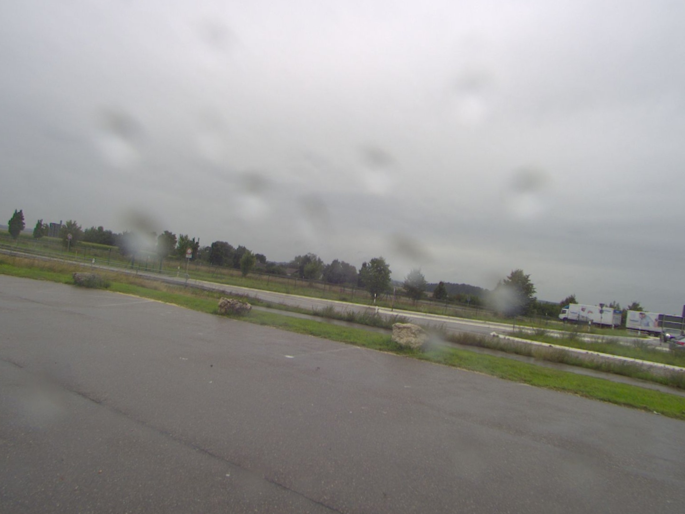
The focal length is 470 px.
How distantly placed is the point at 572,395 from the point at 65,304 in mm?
11400

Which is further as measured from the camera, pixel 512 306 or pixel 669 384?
pixel 512 306

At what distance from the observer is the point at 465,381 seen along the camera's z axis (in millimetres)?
7966

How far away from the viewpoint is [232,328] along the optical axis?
35.5 feet

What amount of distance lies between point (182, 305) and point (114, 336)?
22.0ft

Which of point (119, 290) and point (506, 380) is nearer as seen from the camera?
point (506, 380)

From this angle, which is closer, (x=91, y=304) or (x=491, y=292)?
(x=91, y=304)

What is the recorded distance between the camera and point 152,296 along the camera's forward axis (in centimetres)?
1565

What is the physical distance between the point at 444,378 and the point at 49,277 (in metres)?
16.0

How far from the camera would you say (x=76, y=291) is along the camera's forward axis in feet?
47.2

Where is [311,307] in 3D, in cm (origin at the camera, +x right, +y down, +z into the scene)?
(-225, 353, 3389)

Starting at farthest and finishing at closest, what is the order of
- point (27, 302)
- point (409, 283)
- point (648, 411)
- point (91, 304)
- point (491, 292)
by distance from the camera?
point (409, 283)
point (491, 292)
point (91, 304)
point (27, 302)
point (648, 411)

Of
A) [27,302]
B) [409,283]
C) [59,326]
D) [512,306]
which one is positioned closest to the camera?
[59,326]

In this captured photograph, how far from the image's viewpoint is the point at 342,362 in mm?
8438

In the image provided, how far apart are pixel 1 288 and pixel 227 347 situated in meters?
8.91

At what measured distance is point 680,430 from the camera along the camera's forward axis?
649cm

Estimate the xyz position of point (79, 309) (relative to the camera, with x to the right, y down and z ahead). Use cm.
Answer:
(-618, 118, 1072)

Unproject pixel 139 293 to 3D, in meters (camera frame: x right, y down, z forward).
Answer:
(-7.06, 1.24, 16.00)

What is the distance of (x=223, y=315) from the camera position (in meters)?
13.2

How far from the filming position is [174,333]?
29.7 ft

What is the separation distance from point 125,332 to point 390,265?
136ft

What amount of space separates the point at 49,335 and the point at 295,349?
4198 millimetres

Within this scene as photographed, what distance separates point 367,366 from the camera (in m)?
8.30
